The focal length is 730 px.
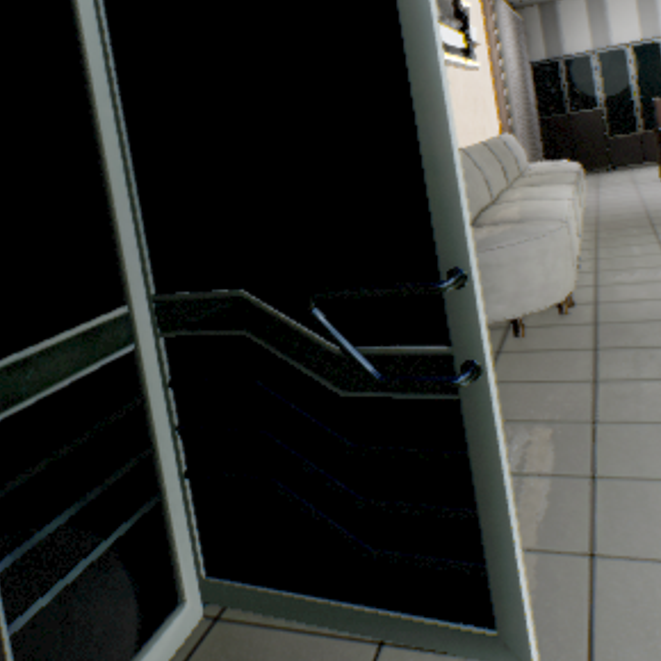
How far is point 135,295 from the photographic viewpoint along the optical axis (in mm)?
2039

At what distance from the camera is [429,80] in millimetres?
1625

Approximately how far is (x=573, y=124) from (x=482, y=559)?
13.0 meters

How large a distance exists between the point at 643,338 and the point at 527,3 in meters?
10.9

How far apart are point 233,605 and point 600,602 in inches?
39.8

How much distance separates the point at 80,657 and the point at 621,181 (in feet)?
38.5

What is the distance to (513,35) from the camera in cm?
1127

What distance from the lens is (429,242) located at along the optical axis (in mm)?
1760

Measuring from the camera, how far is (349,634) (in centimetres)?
218

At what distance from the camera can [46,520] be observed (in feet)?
5.71

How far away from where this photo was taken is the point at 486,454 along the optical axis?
1849 millimetres

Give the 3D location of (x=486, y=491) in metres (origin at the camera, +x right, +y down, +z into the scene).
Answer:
(0.35, 0.35, 1.88)

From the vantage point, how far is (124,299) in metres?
2.03

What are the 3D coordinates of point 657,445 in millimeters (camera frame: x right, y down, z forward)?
(1196, 386, 3038)

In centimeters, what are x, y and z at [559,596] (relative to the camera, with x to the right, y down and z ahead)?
(60, 69, 225)

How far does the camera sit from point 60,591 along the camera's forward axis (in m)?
1.79
